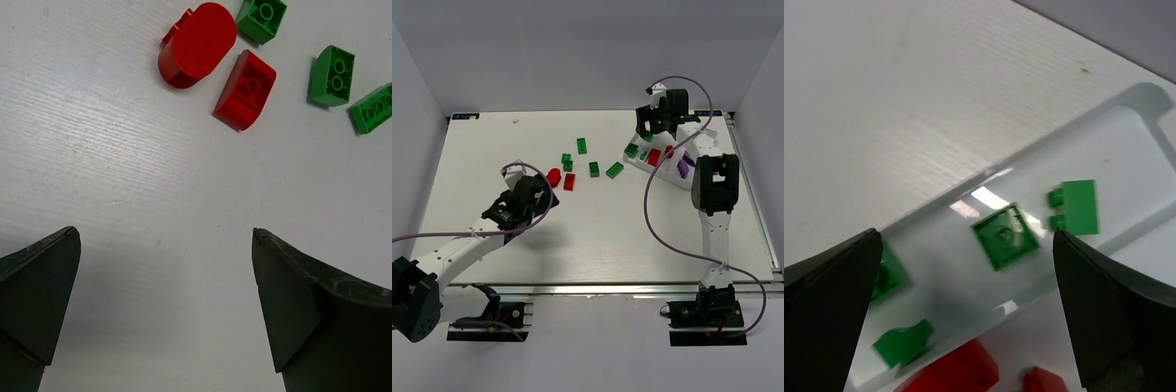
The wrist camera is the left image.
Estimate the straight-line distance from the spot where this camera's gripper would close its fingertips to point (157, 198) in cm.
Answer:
11.3

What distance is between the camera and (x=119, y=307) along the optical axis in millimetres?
249

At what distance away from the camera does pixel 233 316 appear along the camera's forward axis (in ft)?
0.959

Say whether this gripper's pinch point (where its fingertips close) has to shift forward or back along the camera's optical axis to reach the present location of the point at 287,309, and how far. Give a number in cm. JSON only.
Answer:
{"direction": "back", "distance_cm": 4.5}

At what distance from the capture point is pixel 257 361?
305 millimetres

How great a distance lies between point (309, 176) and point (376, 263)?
139 mm

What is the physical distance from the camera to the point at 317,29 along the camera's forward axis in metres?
0.325

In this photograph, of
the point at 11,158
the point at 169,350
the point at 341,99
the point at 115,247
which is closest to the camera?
the point at 11,158

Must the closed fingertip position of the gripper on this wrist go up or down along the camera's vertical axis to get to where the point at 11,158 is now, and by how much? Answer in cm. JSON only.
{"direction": "up", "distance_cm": 4.4}

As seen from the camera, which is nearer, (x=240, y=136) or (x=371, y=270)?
(x=240, y=136)

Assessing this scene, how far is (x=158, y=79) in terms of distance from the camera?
25.7 centimetres

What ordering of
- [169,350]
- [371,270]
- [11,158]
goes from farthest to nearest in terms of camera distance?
[371,270] → [169,350] → [11,158]

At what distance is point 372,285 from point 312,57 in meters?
0.295

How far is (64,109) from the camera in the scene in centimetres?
22.8

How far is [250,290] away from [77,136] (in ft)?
0.661

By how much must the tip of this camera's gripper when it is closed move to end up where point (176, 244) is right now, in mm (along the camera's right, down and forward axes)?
(-2, 22, 119)

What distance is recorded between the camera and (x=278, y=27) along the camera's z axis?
278mm

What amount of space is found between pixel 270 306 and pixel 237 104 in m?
0.186

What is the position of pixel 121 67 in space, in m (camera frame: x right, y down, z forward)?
(-0.058, -0.099, 0.245)

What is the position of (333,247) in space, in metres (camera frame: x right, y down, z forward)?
(0.143, 0.053, 0.342)

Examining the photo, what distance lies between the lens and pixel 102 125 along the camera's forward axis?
240 mm

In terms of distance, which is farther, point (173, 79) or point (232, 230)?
point (232, 230)

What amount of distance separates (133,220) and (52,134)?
88 millimetres

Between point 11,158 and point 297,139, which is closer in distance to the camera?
point 11,158

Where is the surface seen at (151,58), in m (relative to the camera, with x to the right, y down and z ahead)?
(-0.036, -0.110, 0.254)

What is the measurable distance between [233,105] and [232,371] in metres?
0.236

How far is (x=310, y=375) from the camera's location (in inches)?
3.38
